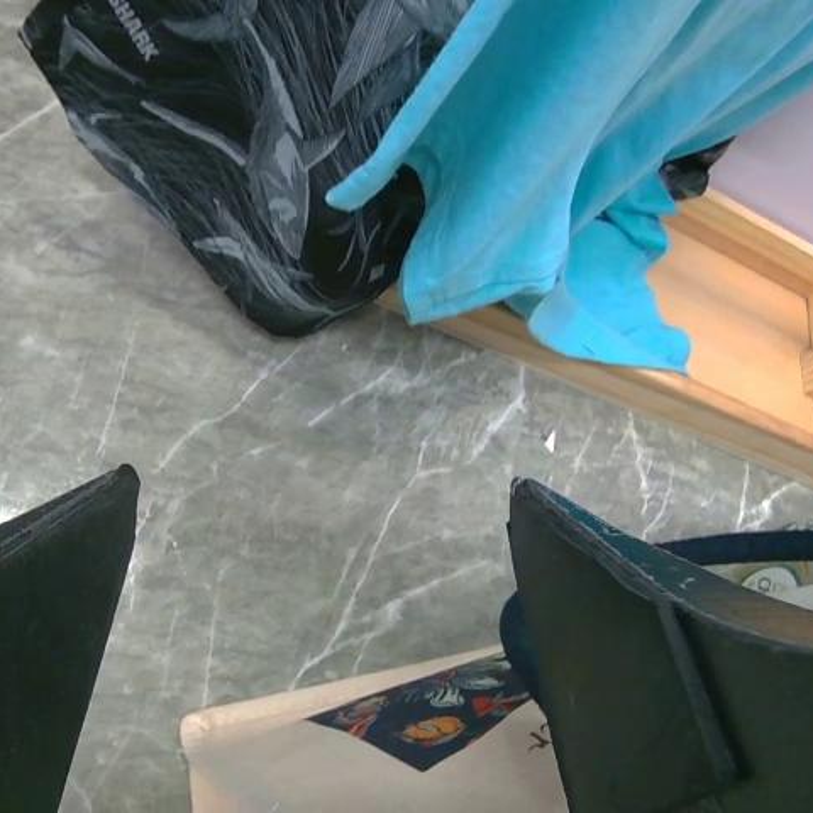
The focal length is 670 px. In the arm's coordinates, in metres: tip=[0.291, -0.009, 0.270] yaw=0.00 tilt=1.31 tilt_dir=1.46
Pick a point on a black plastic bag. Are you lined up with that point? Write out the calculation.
Black plastic bag: at (265, 153)
Where the gripper would land if it went straight down: (156, 609)
Gap right in the image ≈ 0.000 m
Gap up in the image ≈ 0.178 m
Image right, in the arm's axes = (cos(yaw), sin(yaw)) = (cos(0.00), sin(0.00)) = (1.000, 0.000)
Image up, in the arm's axes = (-sin(yaw), cos(yaw)) = (0.000, 1.000)
Move = gap right * image right + gap up * image up = 0.000 * (1.000, 0.000) + 0.178 * (0.000, 1.000) = (0.000, 0.178) m
Goal = tip + move = (0.291, -0.009) + (0.000, 0.178) = (0.291, 0.169) m
Distance to move = sqrt(0.000^2 + 0.178^2) = 0.178 m
Lined up (within 0.02 m)? 0.178 >= 0.02, so no
